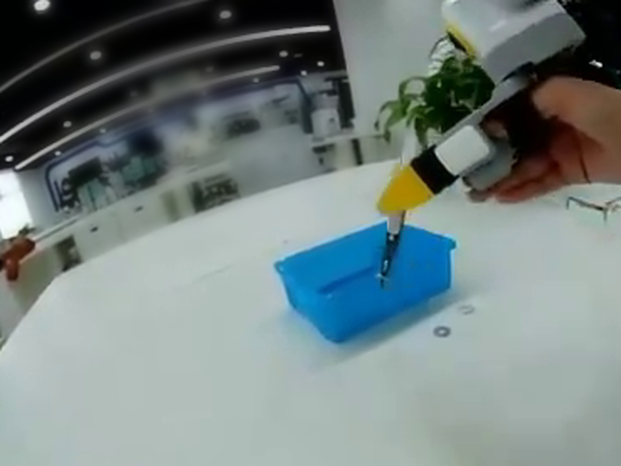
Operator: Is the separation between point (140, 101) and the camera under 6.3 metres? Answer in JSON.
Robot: {"result": true}
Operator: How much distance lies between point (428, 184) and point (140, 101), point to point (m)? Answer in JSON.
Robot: {"result_m": 5.64}
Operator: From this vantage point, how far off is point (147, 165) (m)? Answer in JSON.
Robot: {"result_m": 4.92}
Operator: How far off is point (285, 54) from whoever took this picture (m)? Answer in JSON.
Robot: {"result_m": 4.93}
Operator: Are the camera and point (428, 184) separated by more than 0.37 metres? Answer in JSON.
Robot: {"result": false}
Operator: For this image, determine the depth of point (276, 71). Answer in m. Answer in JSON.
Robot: {"result_m": 5.02}
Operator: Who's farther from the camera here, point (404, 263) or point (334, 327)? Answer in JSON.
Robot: {"result": "point (404, 263)"}
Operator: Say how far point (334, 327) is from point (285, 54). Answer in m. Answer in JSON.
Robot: {"result_m": 5.44}
